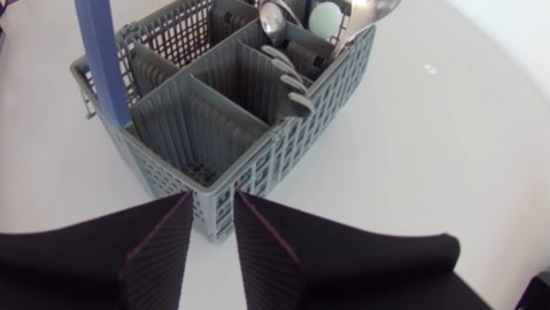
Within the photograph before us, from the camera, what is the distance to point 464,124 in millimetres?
356

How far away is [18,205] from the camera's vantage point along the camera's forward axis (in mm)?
230

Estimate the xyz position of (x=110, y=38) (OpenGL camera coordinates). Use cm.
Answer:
(-7.6, 5.4, -12.0)

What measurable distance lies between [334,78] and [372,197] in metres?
0.13

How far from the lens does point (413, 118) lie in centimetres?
34.8

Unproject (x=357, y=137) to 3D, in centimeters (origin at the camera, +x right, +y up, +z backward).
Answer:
(9.0, 1.7, -32.4)

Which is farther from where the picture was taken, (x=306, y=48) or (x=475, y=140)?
(x=475, y=140)

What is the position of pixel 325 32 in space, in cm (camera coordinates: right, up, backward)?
(4.7, 10.5, -25.1)

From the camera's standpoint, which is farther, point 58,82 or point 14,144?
point 58,82

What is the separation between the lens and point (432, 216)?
28.2 centimetres

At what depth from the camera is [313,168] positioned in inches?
11.72

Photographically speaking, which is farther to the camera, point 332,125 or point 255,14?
point 332,125

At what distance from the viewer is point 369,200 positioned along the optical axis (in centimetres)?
28.6

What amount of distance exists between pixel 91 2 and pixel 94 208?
0.21 meters

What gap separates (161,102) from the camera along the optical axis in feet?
0.64

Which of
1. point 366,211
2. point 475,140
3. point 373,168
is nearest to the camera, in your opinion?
point 366,211

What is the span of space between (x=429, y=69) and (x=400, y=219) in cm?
25.2

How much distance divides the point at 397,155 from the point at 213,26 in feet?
0.77

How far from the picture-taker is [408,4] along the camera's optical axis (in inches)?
20.17

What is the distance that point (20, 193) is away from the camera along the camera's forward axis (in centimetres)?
23.7

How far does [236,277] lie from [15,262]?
0.22m

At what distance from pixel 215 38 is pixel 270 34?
0.07m

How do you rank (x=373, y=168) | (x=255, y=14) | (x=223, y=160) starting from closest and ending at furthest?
(x=223, y=160)
(x=255, y=14)
(x=373, y=168)
